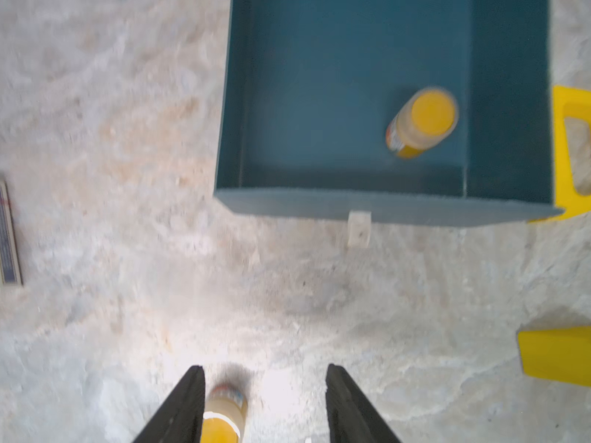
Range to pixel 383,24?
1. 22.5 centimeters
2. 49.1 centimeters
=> 1. 22.5 centimeters
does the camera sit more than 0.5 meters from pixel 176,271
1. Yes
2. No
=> 2. No
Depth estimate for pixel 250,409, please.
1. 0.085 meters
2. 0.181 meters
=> 2. 0.181 meters
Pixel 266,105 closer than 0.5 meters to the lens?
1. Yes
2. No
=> 1. Yes
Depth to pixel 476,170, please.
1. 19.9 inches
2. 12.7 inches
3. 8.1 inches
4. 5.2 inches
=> 3. 8.1 inches
